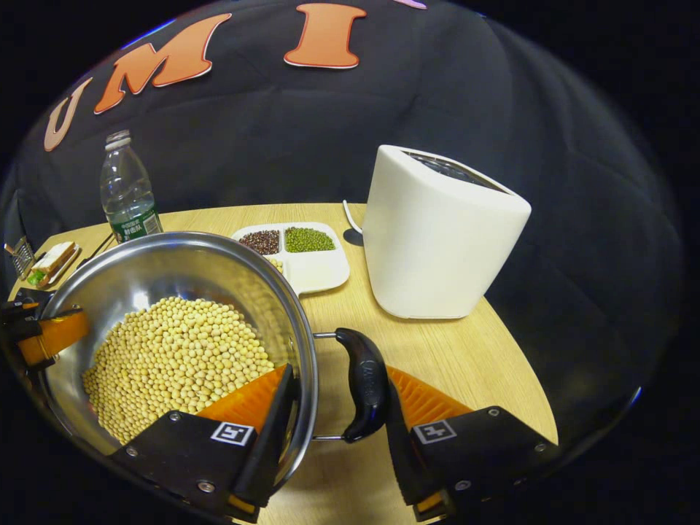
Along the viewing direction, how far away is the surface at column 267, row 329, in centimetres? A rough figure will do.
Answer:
16 cm
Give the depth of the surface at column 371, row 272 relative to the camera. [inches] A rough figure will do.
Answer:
10 in
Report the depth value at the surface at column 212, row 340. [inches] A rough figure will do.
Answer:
6 in
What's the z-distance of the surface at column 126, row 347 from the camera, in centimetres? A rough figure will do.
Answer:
12 cm
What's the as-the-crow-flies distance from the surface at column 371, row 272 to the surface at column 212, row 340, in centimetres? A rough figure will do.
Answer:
17 cm
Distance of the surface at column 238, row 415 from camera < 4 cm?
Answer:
No
